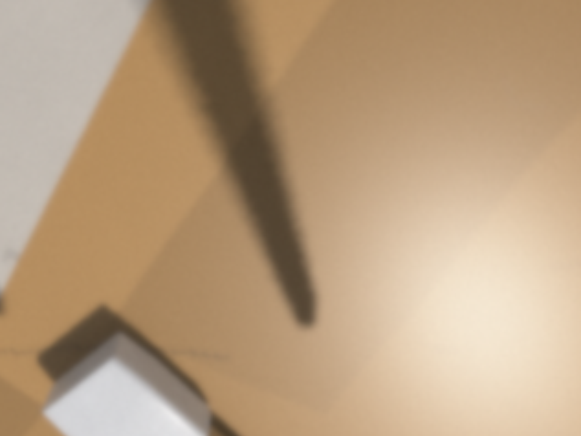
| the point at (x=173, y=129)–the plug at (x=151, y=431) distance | 1.6 inches. |
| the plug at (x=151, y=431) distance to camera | 4.6 inches. |
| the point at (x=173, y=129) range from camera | 4.2 inches. |
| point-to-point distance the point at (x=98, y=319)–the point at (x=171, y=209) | 0.8 inches. |
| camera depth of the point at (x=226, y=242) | 4.4 inches. |
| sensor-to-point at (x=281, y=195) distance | 4.3 inches. |
